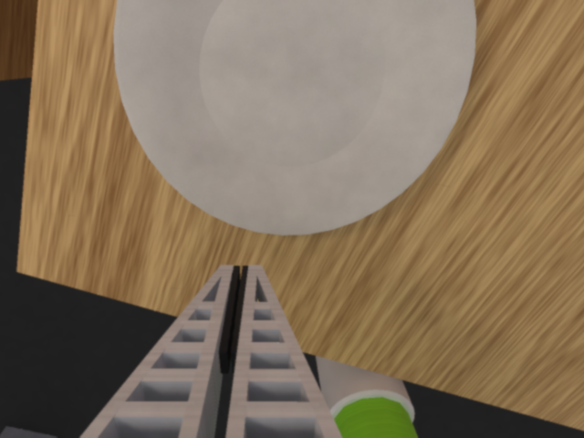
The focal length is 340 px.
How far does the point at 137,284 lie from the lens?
0.287 metres

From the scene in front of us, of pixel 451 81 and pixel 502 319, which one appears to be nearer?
pixel 451 81

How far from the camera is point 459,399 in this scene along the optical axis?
64.38 inches

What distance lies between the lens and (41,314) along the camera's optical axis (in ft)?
4.197

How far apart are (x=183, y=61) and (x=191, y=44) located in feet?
0.036

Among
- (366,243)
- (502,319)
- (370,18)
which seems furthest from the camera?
(502,319)

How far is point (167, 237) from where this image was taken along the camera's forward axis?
0.269 metres

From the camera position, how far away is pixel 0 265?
1173 mm

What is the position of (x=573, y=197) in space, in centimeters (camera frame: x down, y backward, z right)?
(-1.7, -27.8, 21.6)

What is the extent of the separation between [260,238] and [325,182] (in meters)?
0.070

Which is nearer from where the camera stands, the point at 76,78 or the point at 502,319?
the point at 76,78

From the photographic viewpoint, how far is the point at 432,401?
1.634 m

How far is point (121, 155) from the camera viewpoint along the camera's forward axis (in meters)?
0.238

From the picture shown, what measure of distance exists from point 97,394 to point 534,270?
177.5 centimetres

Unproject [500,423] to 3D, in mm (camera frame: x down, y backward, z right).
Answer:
(997, -1733, 1008)

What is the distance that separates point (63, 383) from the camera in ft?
4.755

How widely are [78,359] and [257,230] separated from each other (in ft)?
5.138
